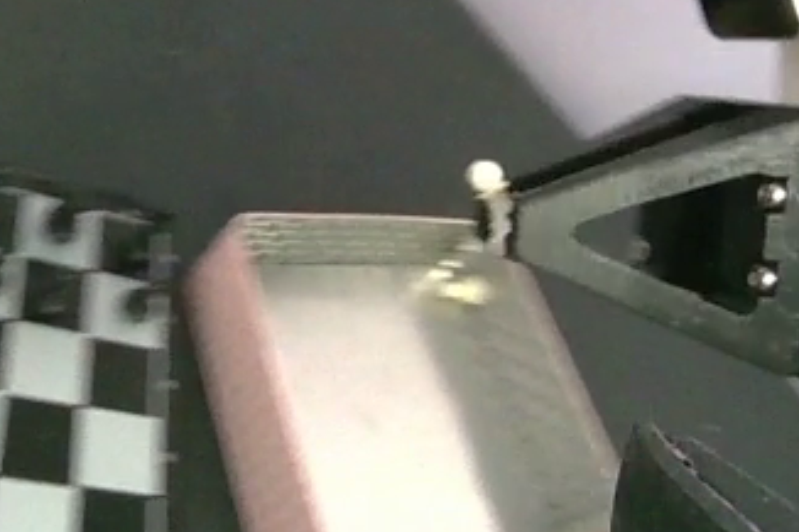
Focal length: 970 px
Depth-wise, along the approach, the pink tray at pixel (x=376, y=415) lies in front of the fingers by 0.291 meters.
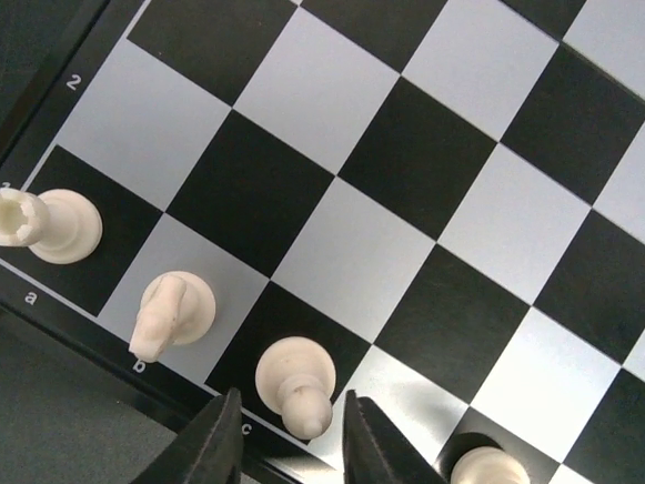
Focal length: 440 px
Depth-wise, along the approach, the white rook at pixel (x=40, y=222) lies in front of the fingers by 0.007 meters.
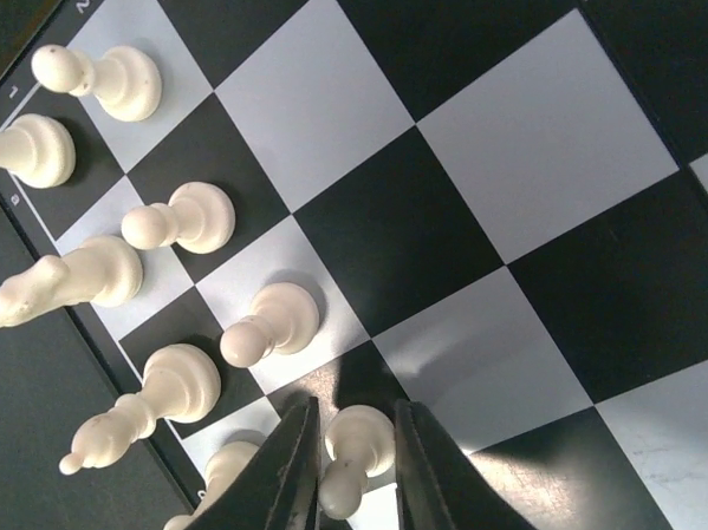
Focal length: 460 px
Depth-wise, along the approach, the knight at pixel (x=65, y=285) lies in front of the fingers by 0.014 meters.
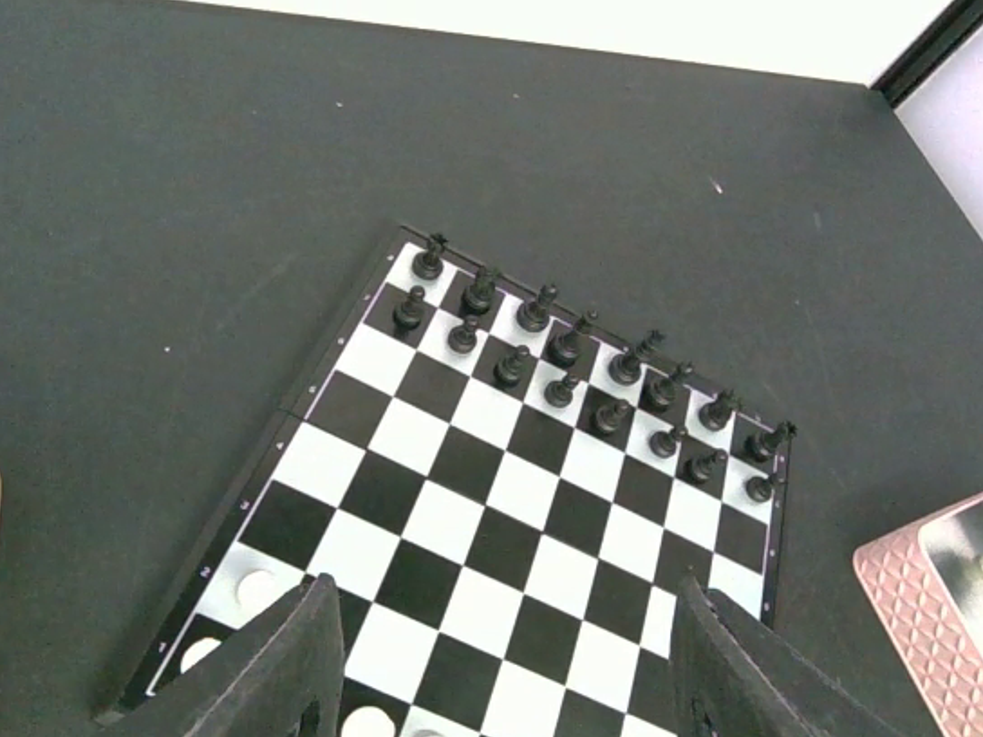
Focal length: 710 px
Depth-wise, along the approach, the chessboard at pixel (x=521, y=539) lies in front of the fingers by 0.203 meters.
